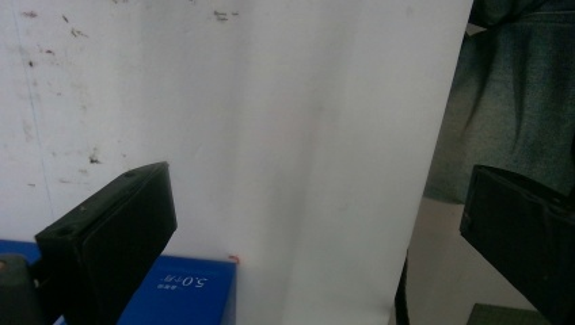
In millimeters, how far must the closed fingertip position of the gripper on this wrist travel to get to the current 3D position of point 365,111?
120

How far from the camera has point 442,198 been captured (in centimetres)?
37.2

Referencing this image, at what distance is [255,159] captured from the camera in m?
0.226

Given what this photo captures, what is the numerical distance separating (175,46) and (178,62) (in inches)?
0.42

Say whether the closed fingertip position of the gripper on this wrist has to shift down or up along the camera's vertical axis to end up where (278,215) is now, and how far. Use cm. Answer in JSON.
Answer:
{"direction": "down", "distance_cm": 3.6}

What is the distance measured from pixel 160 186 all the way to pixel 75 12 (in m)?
0.186

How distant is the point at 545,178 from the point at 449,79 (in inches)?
8.47

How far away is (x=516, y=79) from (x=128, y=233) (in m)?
0.396

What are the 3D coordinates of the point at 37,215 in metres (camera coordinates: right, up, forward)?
(-0.207, -0.044, 0.241)

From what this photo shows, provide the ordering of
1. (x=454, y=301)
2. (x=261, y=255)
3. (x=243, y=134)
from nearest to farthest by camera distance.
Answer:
1. (x=243, y=134)
2. (x=261, y=255)
3. (x=454, y=301)

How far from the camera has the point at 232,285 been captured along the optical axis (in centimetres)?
23.7

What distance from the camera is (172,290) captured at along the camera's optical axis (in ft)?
0.704

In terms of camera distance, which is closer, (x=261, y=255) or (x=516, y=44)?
(x=261, y=255)

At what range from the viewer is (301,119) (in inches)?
8.52

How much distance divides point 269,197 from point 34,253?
0.196 meters

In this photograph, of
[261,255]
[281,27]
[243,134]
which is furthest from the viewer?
[261,255]

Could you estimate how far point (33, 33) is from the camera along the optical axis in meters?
0.198

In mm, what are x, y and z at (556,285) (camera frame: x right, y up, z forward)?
(58, -27, 63)

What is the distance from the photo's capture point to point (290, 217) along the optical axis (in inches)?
9.48

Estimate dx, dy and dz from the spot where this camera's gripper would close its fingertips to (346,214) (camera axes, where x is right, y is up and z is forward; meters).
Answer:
(0.038, -0.035, 0.126)

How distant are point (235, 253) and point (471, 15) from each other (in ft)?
1.213

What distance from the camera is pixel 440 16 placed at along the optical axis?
0.639 ft

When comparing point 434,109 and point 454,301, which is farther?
point 454,301

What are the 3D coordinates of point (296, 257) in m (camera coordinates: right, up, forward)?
(0.007, -0.082, 0.253)

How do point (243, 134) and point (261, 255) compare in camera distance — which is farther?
point (261, 255)

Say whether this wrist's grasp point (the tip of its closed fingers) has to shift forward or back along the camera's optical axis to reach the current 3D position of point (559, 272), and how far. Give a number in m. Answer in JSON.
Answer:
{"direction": "back", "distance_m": 0.051}

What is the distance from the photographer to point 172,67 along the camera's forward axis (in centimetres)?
20.5
